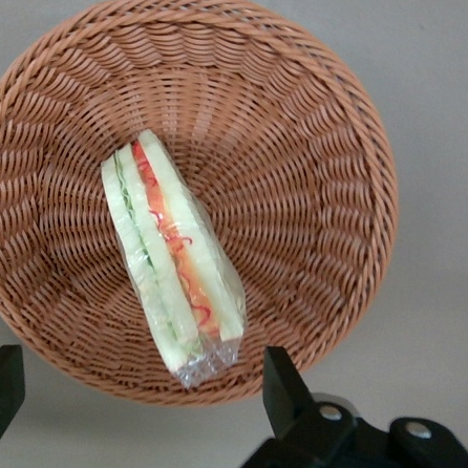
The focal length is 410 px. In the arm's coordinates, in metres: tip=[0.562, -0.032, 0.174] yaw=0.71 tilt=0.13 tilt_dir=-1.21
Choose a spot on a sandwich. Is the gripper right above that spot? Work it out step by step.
Sandwich: at (169, 256)
Where the gripper would land: (160, 278)
Gap right in the image ≈ 0.005 m
Gap up in the image ≈ 0.010 m
Image right, in the arm's axes = (cos(yaw), sin(yaw)) = (cos(0.71), sin(0.71)) = (0.758, 0.652)
Image up, in the arm's axes = (-sin(yaw), cos(yaw)) = (-0.652, 0.758)
Move = gap right × image right + gap up × image up = 0.005 × (0.758, 0.652) + 0.010 × (-0.652, 0.758) = (-0.003, 0.011) m
New position = tip + move = (0.562, -0.032) + (-0.003, 0.011) = (0.559, -0.021) m
Distance to move = √((-0.003)² + 0.011²) = 0.011 m
Lined up (within 0.02 m)? 0.011 < 0.02, so yes
